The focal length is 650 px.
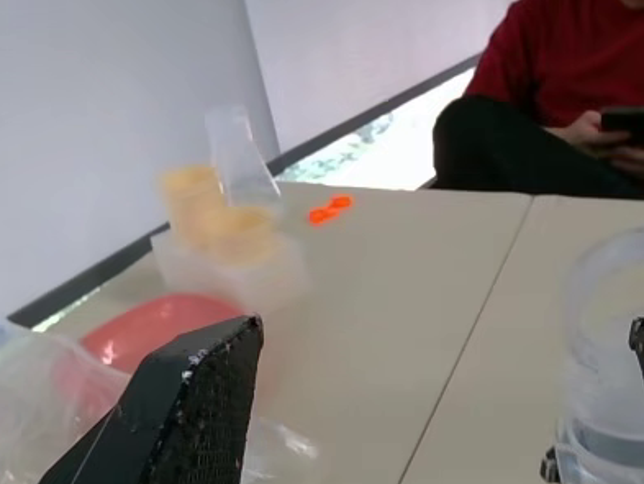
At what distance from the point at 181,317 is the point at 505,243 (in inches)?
12.09

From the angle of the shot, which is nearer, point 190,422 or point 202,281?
point 190,422

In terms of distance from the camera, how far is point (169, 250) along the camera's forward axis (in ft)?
1.94

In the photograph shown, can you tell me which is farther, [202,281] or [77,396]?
[202,281]

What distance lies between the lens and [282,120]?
112.0cm

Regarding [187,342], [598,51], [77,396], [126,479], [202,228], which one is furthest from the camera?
[598,51]

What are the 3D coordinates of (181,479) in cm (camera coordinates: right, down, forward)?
(-1.5, 2.5, 6.9)

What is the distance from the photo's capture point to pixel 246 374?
0.10 meters

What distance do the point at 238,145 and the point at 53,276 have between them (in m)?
0.28

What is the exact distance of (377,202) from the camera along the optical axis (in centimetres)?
75.0

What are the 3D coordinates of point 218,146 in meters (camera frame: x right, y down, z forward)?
(-0.106, -0.099, 0.703)

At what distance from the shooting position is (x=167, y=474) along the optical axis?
6.6 centimetres

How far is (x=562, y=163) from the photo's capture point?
82.2 centimetres

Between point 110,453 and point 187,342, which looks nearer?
point 110,453

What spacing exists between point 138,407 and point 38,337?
0.40 meters

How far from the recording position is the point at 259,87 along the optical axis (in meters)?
1.05

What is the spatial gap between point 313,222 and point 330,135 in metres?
0.54

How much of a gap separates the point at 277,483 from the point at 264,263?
206mm

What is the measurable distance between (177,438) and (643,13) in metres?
1.18

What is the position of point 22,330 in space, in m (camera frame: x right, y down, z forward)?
(-0.193, 0.058, 0.436)

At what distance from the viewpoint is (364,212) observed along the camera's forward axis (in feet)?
2.38

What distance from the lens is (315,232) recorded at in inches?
27.18

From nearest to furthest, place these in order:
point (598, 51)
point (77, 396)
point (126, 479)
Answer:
point (126, 479) < point (77, 396) < point (598, 51)
